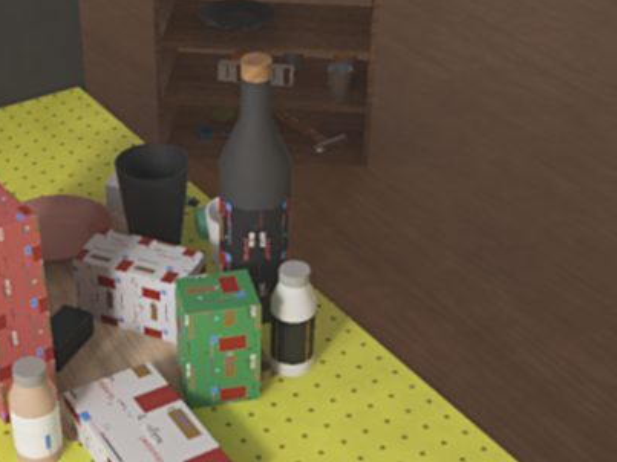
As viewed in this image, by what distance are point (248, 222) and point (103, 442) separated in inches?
11.01

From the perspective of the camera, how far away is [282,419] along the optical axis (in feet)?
3.87

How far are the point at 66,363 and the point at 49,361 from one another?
0.260 feet

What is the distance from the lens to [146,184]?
133.5 centimetres

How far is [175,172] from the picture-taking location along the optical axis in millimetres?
1410

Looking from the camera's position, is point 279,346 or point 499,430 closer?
point 279,346

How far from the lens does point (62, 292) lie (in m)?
1.34

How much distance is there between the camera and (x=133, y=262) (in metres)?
1.26

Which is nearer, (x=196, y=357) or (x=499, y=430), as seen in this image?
(x=196, y=357)

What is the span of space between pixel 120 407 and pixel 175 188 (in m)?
0.32

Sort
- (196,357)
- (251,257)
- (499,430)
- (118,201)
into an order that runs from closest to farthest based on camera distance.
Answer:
1. (196,357)
2. (251,257)
3. (118,201)
4. (499,430)

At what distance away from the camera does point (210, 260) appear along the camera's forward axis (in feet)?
4.60

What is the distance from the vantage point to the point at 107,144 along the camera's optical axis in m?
1.62

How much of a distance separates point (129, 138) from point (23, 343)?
1.869 ft

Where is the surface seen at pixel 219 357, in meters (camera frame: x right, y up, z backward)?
(-0.087, -0.123, -1.155)

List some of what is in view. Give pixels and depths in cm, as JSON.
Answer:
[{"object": "cup", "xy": [158, 198], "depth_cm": 134.9}, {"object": "bottle", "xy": [35, 415], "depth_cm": 107.0}, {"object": "box", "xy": [152, 448], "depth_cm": 108.3}]

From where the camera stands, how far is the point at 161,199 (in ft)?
4.44

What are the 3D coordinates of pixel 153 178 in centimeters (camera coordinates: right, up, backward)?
(-18.6, 6.4, -142.2)
